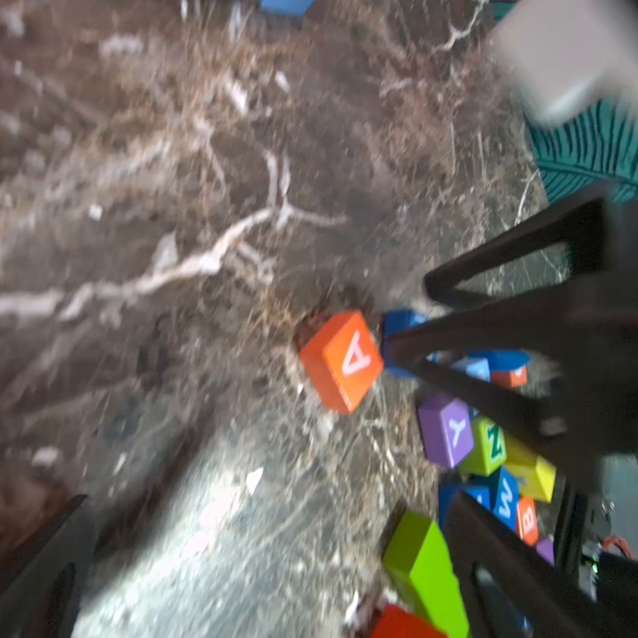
The blue cube at (x=503, y=484) sits 20.0 centimetres from the gripper's fingertips.
The horizontal offset in the image from the tool tip to the block at (x=340, y=357) is 2.9 centimetres right.
Measured along the approach axis, the fingertips are short of the block at (x=340, y=357) by 6.0 centimetres.
